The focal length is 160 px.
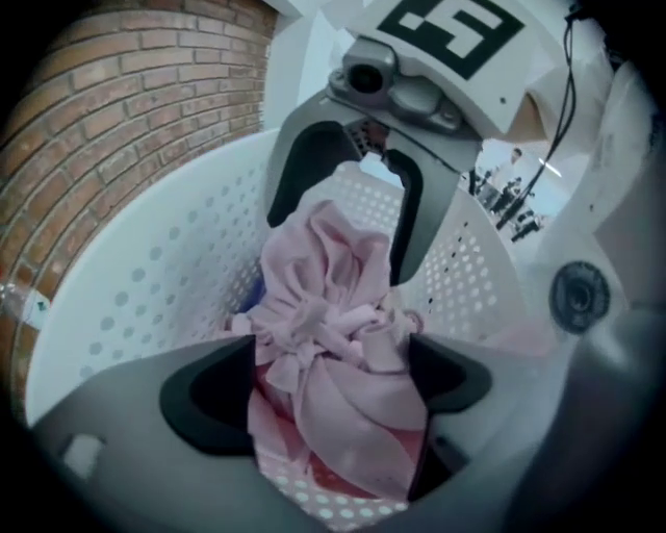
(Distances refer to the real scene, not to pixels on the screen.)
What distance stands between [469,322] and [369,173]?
0.224 metres

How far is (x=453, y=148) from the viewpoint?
0.081m

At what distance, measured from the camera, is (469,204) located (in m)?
0.167

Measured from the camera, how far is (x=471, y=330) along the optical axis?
0.425 feet

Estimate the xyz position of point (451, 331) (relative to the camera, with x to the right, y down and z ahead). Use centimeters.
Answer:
(14.0, 8.6, 15.5)

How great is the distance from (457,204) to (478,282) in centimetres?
11.4

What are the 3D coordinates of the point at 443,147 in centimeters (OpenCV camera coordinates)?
(7.7, -8.0, 8.3)

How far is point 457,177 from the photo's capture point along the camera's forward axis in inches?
3.55

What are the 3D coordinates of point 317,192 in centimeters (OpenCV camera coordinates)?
(-2.6, -10.5, 22.9)

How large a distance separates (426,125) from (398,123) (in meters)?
0.020

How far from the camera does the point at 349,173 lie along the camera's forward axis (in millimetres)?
204

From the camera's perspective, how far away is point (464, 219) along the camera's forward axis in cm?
17.9

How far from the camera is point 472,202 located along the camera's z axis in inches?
6.39

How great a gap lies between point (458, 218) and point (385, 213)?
11.0cm

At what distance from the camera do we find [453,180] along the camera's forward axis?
0.299ft

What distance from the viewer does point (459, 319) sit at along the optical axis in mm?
152
